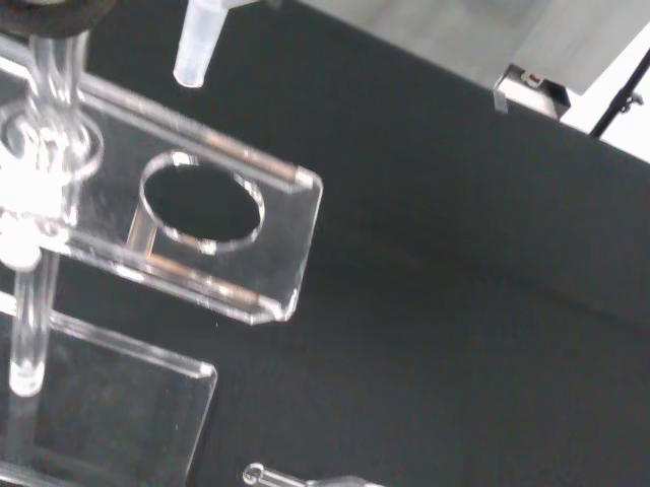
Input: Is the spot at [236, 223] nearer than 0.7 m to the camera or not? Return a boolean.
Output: true
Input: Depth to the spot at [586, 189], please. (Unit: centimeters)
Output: approx. 75 cm
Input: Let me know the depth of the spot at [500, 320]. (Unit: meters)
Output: approx. 0.54 m
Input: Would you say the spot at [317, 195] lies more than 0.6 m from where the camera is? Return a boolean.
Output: false
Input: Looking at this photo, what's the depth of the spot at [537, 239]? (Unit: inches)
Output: approx. 25 in
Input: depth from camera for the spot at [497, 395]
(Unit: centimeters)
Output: approx. 49 cm
